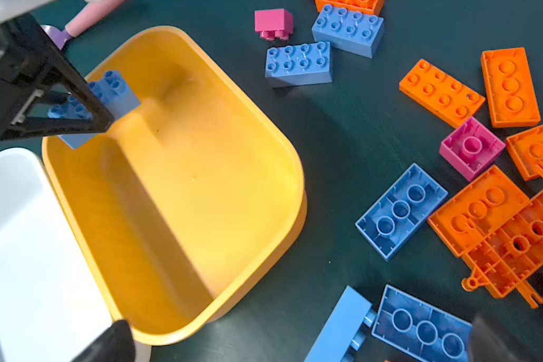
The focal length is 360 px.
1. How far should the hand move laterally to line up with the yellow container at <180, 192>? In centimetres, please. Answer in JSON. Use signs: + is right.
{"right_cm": -10.3}
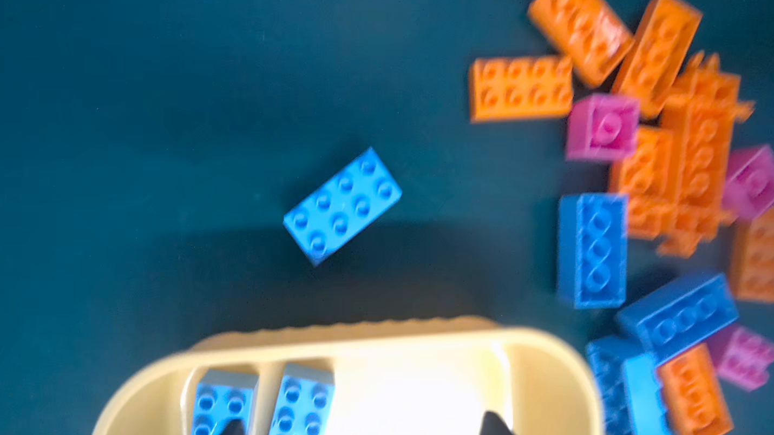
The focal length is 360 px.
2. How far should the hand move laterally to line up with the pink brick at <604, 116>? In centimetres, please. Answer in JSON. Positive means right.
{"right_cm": 15.4}
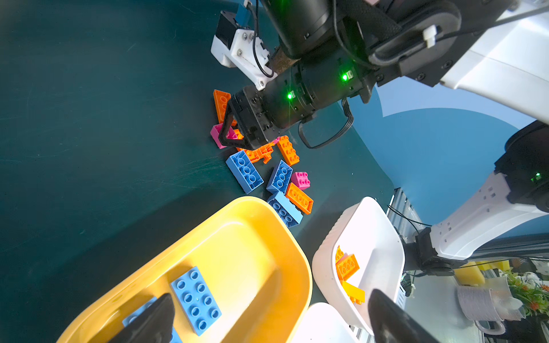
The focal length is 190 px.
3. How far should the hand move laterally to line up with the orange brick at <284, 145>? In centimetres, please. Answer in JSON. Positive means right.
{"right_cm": 3.5}
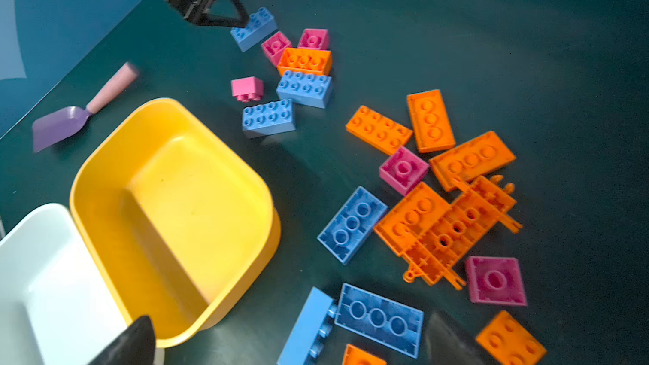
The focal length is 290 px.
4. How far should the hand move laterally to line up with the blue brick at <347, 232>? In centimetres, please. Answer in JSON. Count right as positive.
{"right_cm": 6.3}
